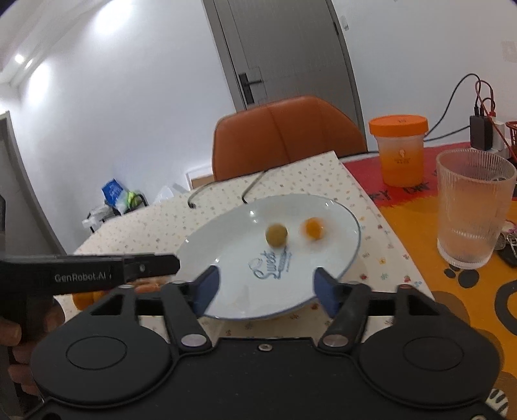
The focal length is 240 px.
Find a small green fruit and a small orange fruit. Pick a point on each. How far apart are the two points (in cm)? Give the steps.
Small green fruit: at (276, 234), depth ≈ 27.7 cm
Small orange fruit: at (312, 228), depth ≈ 27.4 cm
Offset in the image plane ≈ 4.2 cm
Depth offset = 27.7 − 27.4 = 0.3 cm
Total distance = √(offset in the image plane² + depth offset²) = √(4.2² + 0.3²) = 4.2 cm
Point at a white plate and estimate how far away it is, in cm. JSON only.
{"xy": [226, 246], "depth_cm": 31.1}
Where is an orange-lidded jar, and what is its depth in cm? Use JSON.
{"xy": [401, 152], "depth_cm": 31.9}
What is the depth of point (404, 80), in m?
0.867
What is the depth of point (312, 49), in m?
1.385
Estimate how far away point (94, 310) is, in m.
0.063
